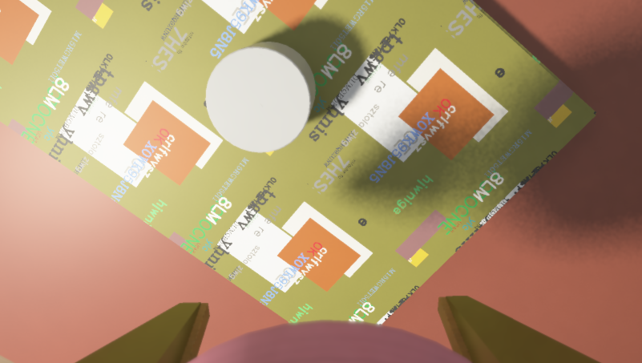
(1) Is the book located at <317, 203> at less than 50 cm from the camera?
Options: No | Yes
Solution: Yes
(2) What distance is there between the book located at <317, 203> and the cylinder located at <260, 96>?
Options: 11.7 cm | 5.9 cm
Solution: 5.9 cm
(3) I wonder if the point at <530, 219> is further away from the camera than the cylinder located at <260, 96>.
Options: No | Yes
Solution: Yes
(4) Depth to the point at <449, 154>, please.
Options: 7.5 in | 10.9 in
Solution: 7.5 in
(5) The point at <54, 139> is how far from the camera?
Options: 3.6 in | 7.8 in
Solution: 7.8 in
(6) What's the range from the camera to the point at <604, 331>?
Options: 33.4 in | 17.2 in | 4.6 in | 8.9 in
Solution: 8.9 in
